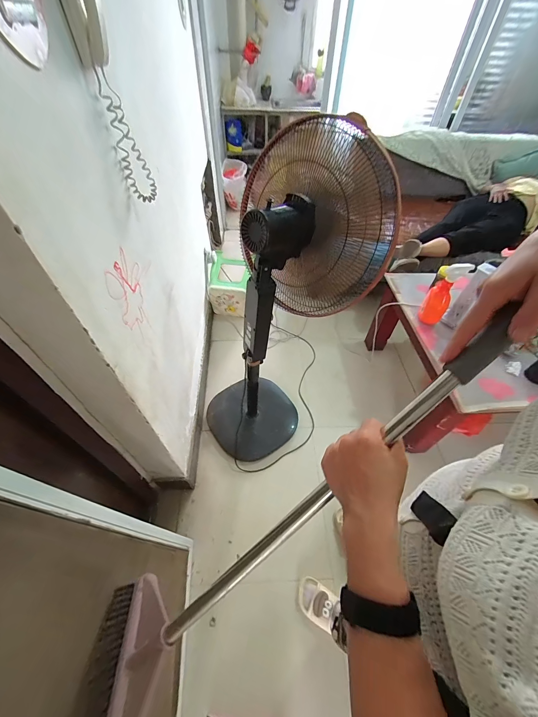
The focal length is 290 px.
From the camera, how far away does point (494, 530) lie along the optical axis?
20.6cm

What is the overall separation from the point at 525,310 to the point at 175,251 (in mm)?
1516

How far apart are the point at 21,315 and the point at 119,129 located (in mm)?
475

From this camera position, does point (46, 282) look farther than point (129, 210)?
No

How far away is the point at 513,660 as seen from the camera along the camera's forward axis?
0.521 feet

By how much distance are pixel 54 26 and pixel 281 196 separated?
506mm

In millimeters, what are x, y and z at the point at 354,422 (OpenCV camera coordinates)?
(450, 336, 1504)

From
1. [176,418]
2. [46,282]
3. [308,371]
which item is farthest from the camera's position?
[308,371]

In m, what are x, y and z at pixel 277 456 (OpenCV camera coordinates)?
(0.040, 0.461, 1.340)

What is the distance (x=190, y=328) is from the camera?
133.5cm

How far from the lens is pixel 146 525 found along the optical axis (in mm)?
795

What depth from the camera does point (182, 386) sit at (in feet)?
3.915

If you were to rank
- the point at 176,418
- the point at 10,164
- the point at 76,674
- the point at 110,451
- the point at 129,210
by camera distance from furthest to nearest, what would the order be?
the point at 176,418
the point at 110,451
the point at 129,210
the point at 76,674
the point at 10,164

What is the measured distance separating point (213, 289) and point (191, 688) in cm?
170.6

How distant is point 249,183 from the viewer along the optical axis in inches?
33.41

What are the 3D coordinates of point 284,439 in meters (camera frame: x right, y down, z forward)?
(0.076, 0.398, 1.395)

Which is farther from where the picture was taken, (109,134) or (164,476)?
(164,476)

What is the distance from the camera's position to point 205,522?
1.170m

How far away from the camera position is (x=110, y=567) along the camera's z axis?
62.3cm

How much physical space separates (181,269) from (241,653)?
1.589 m

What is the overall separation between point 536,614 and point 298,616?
3.731ft

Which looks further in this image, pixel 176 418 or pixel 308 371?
pixel 308 371

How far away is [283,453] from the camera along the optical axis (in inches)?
53.21
